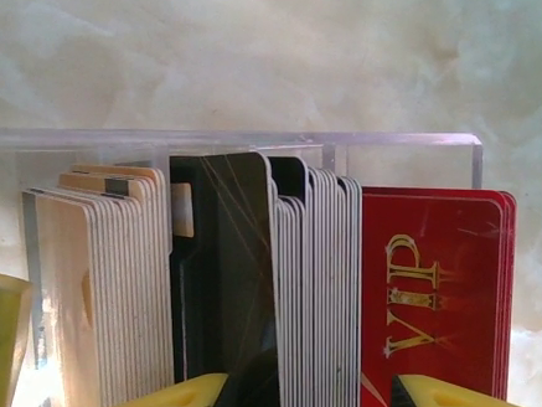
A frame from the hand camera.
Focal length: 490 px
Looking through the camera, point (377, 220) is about 10.8 centimetres away.
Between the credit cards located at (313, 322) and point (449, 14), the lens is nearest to the credit cards located at (313, 322).
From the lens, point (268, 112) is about 15.5 centimetres away.
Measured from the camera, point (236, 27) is 15.0 centimetres away.
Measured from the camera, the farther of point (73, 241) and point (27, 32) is point (27, 32).
